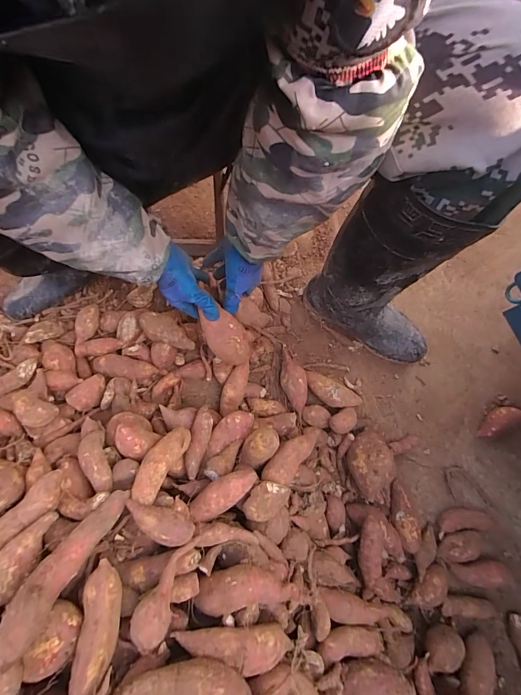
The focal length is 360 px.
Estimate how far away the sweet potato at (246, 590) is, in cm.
41.7
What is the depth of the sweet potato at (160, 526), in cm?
43.9
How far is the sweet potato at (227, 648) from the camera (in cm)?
38.8
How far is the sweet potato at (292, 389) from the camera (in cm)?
67.1
